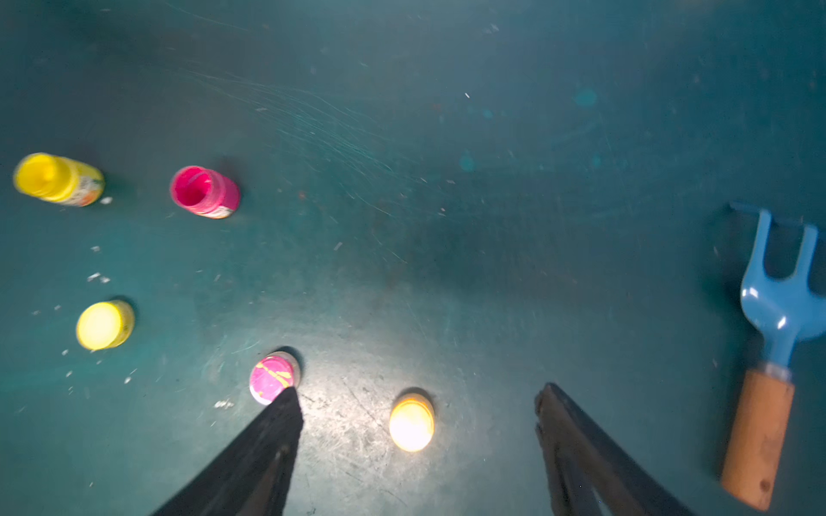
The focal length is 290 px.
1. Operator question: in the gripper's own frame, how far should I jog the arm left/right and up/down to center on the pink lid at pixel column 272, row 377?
10.8 centimetres to the left / 9.5 centimetres down
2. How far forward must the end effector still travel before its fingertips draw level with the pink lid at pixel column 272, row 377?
8.9 centimetres
